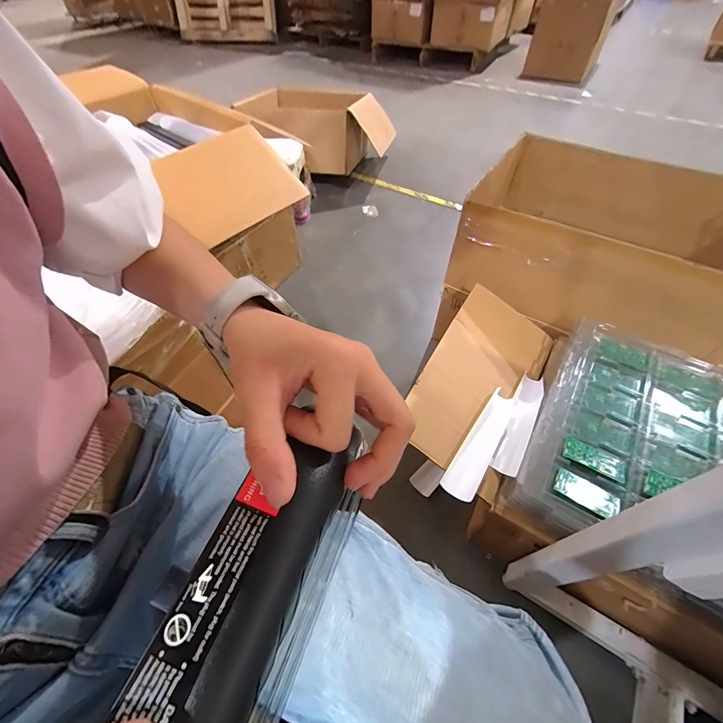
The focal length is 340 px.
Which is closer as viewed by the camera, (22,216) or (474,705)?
(22,216)

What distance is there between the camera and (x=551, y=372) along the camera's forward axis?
80.0cm

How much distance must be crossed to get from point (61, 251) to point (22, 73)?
9.7cm

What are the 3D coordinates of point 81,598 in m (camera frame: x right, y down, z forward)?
(-0.173, 0.147, 0.213)

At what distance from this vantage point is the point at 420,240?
5.085ft

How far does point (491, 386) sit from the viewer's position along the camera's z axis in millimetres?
727

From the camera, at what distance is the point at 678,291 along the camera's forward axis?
0.658 meters

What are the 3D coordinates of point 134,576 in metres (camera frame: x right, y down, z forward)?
(-0.163, 0.154, 0.247)

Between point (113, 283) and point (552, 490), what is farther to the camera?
point (552, 490)

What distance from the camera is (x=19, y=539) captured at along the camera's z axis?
0.672ft

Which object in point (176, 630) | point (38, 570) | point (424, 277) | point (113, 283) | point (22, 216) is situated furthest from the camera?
point (424, 277)

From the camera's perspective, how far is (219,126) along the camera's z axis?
3.692 ft

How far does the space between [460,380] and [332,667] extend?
56.4 centimetres

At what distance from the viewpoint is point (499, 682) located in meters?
0.234

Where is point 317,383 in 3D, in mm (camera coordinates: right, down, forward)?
(-23, 11, 178)

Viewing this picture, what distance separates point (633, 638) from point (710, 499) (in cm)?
53.8

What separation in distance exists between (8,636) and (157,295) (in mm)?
233

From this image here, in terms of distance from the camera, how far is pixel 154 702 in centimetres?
12.2

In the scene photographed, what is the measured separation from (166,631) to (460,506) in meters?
0.795

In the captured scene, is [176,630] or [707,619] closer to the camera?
[176,630]

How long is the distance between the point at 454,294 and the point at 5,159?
0.933 meters

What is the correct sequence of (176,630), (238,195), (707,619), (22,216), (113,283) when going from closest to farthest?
1. (176,630)
2. (22,216)
3. (113,283)
4. (707,619)
5. (238,195)

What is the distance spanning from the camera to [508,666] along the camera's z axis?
0.800ft
